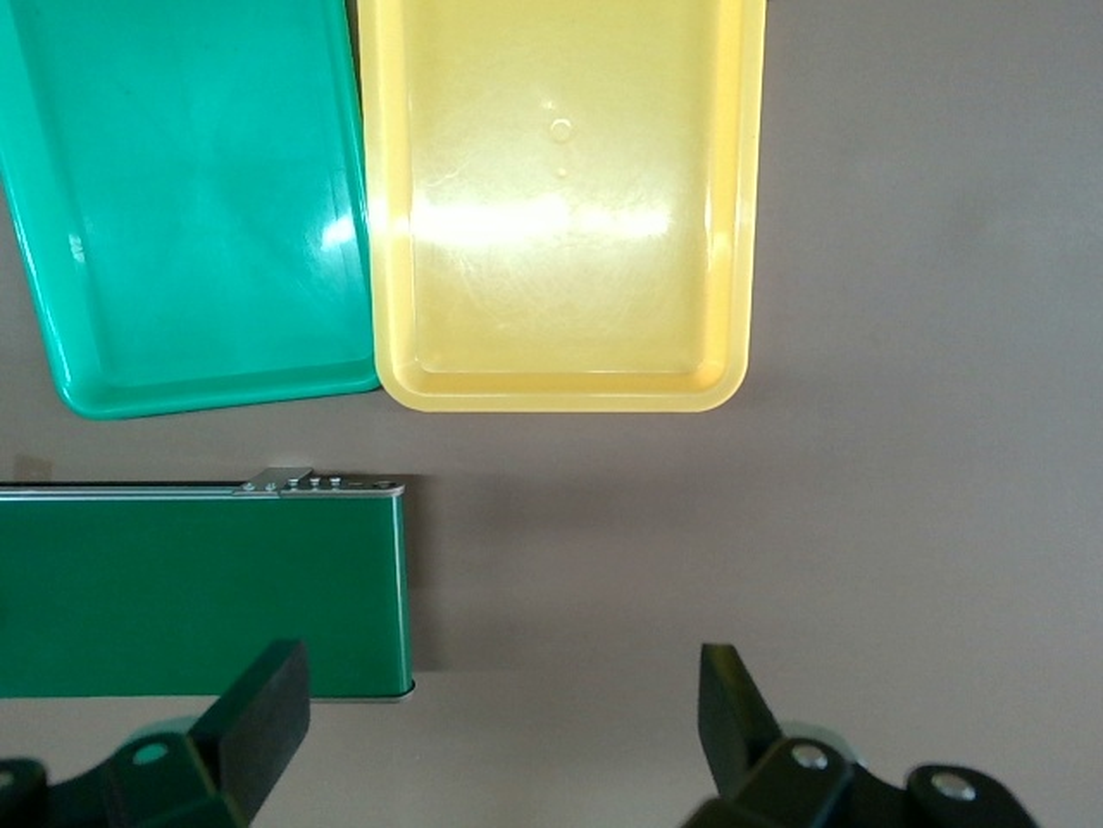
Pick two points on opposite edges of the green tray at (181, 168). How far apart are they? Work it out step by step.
True size ≈ 24.0 cm
Edge pixels: (13, 212), (362, 189)
Apparent size = sqrt((362 - 13)^2 + (212 - 189)^2) = 350 px
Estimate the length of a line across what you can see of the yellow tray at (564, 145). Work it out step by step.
True size ≈ 26.2 cm
Edge pixels: (369, 205), (754, 205)
Apparent size = 754 - 369 = 385 px
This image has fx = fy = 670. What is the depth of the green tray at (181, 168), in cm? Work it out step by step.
Depth = focal length * true size / apparent size = 670 * 24.0 / 350 = 45.9 cm
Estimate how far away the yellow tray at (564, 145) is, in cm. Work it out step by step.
Depth = focal length * true size / apparent size = 670 * 26.2 / 385 = 45.6 cm
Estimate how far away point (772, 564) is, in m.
0.531
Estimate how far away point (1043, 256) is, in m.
0.483
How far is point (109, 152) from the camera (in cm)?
47.3
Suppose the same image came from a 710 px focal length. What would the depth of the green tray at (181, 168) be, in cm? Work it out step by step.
Depth = focal length * true size / apparent size = 710 * 24.0 / 350 = 48.7 cm
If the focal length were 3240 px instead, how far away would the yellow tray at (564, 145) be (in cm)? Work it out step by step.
Depth = focal length * true size / apparent size = 3240 * 26.2 / 385 = 220.5 cm
